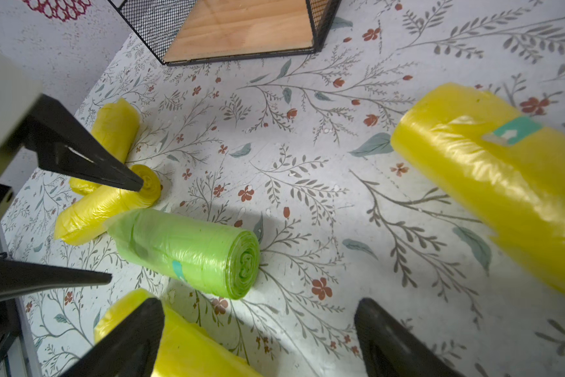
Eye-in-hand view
Prompt: How far away along the pointing direction is the yellow roll @ (192, 354) from the gripper fingertips?
Response: 19 mm.

Prompt: What's the left-right and up-down distance between where the gripper is pointing and the yellow roll @ (192, 354)?
Options: right 44 mm, then down 66 mm | left 44 mm, then up 66 mm | right 44 mm, then up 66 mm | left 44 mm, then down 66 mm
Response: left 44 mm, then down 66 mm

